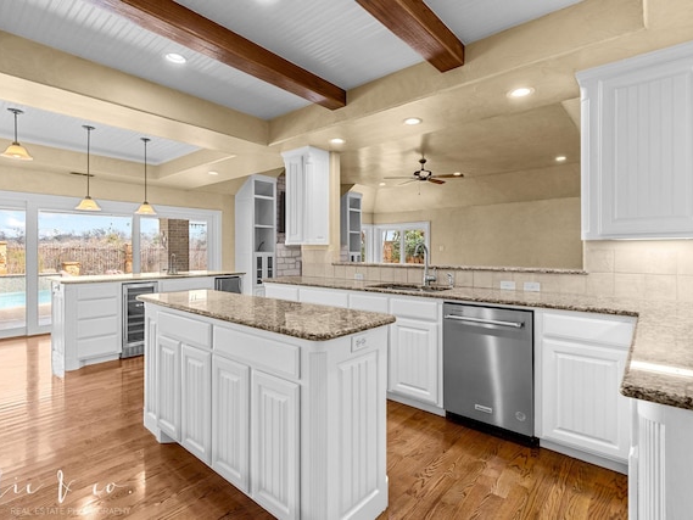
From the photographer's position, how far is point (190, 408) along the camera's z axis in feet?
7.09

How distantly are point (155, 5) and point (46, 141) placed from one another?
13.4 feet

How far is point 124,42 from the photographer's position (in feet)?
8.66

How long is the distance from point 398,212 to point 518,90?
23.5 feet

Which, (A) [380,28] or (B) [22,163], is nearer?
(A) [380,28]

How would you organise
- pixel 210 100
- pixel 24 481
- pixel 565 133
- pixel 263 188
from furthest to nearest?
1. pixel 263 188
2. pixel 565 133
3. pixel 210 100
4. pixel 24 481

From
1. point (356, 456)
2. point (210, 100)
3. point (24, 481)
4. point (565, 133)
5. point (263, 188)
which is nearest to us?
point (356, 456)

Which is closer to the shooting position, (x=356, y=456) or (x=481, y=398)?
(x=356, y=456)

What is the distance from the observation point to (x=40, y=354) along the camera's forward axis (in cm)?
464

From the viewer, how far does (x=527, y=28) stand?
240cm

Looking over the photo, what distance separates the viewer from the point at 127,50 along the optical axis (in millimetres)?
2751

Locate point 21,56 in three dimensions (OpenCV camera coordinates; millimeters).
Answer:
(-2152, -1346, 2545)

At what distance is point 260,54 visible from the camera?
2679mm

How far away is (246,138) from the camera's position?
13.2 ft

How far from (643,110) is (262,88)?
2800mm

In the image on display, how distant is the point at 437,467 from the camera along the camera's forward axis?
7.32ft

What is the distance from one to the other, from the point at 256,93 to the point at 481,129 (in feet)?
8.83

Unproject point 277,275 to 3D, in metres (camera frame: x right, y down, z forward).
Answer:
(-1.34, 0.31, 7.43)

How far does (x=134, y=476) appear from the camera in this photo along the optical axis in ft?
6.95

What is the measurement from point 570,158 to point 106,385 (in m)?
6.84

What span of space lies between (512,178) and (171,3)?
21.4ft

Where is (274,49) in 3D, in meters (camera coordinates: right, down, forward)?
(-0.51, -1.49, 2.74)

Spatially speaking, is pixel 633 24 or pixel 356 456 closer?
pixel 356 456
